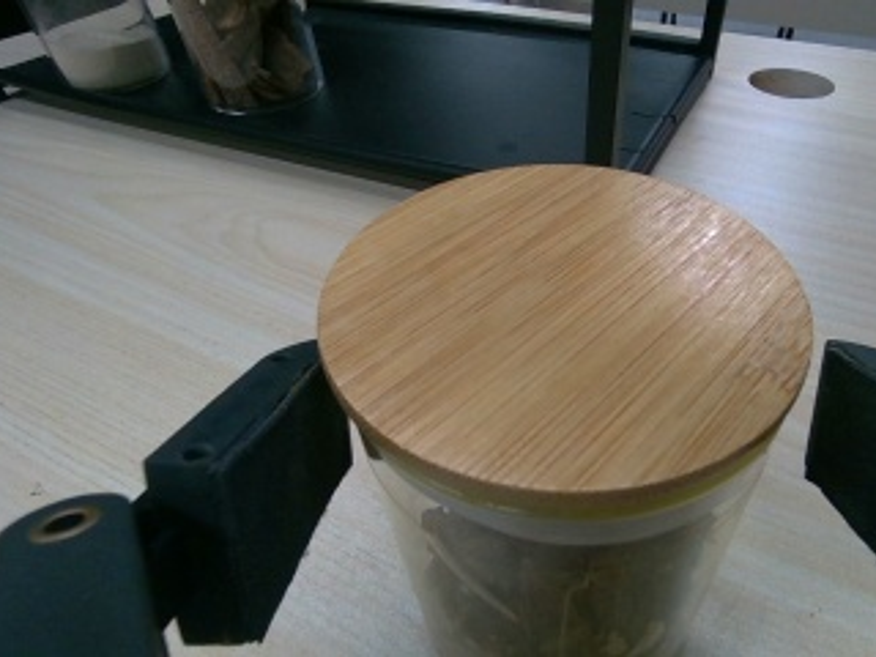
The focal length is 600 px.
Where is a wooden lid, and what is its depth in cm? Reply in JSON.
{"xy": [565, 324], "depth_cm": 7.8}
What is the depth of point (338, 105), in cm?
32.0
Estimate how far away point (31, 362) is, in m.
0.20
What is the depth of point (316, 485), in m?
0.08
